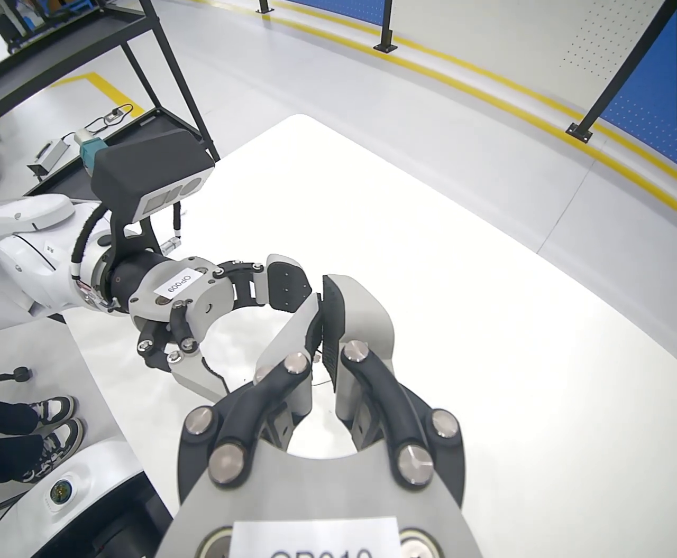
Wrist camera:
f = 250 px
Between the surface at x=438, y=93 and the surface at x=406, y=241, the one that comes first in depth is the surface at x=406, y=241.
The estimated distance from the surface at x=182, y=58 to the surface at x=556, y=493 is 2.85 m.
Seen from the camera, the surface at x=129, y=102 lies at a depth of 1.52 m.
The surface at x=186, y=334 appears at a camera distance of 0.18 m.
The straight-line distance between the surface at x=438, y=93 and the surface at x=129, y=102 is 1.99 m.
Relative to the camera, the surface at x=556, y=493 sits at a depth of 0.26 m.
In this image, the depth of the surface at x=182, y=58 is roughly 1.83 m.
